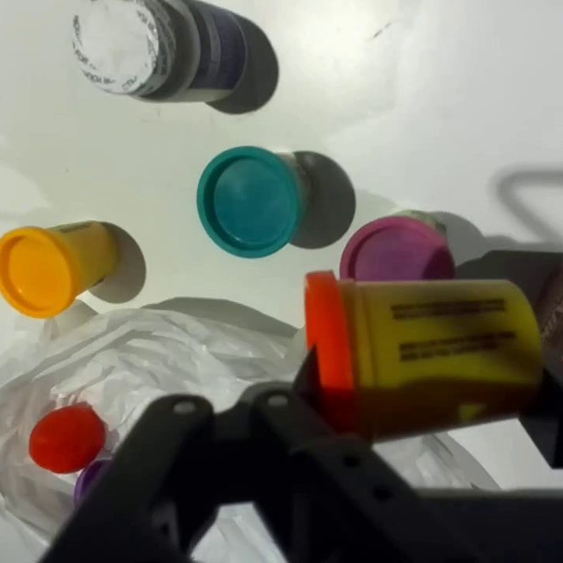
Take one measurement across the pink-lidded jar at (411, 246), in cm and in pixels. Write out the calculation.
Actual span ≈ 4.5 cm
Endpoints: (344, 248), (448, 245)
Apparent span = sqrt((448 - 344)^2 + (248 - 245)^2) = 104 px
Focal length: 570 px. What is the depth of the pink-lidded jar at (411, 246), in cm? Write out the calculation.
Distance = focal length * actual span / apparent span = 570 * 4.5 / 104 = 24.7 cm
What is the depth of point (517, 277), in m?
0.292
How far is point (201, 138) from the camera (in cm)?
31.8
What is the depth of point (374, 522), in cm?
8.1
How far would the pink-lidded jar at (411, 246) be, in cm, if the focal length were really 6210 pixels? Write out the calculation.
Distance = focal length * actual span / apparent span = 6210 * 4.5 / 104 = 268.7 cm
